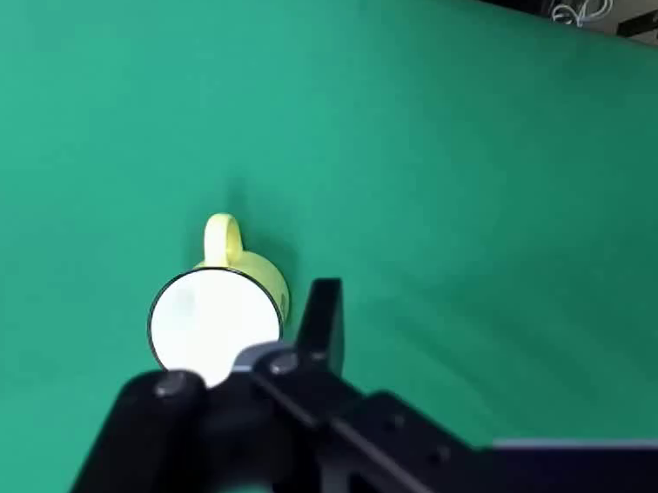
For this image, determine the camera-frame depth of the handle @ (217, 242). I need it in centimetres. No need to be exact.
47 cm

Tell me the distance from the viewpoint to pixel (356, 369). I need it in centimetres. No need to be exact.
56 cm

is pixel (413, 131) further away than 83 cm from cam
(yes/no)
no

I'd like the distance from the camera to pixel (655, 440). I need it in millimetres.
563 mm

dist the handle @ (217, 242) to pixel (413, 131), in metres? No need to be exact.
0.18 m

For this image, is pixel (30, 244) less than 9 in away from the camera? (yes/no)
no

